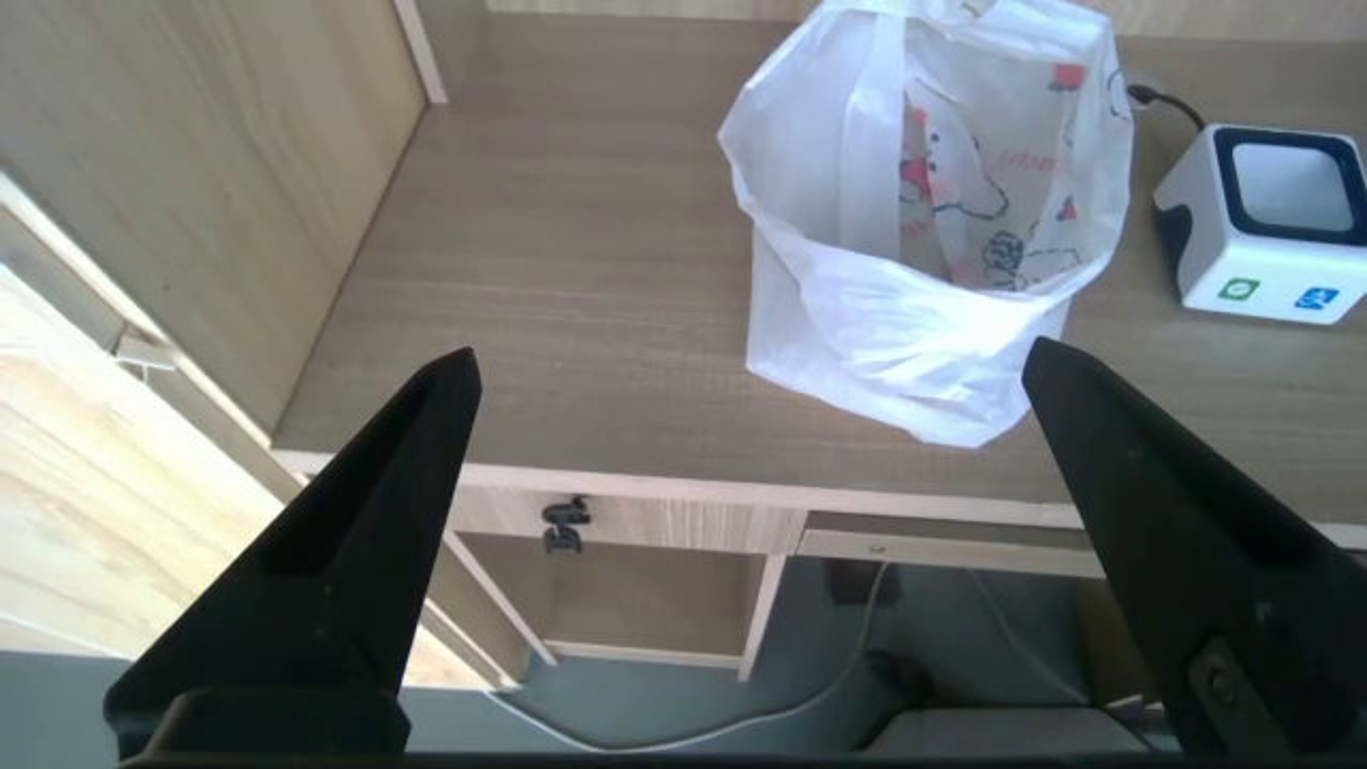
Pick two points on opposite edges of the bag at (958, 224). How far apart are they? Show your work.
Actual size ≈ 19.2 cm
Edges: (755, 224), (1122, 224)
Size in pixels = 1122 - 755 = 367 px
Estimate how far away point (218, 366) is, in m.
0.360
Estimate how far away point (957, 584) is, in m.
1.057
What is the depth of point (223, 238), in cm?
35.5
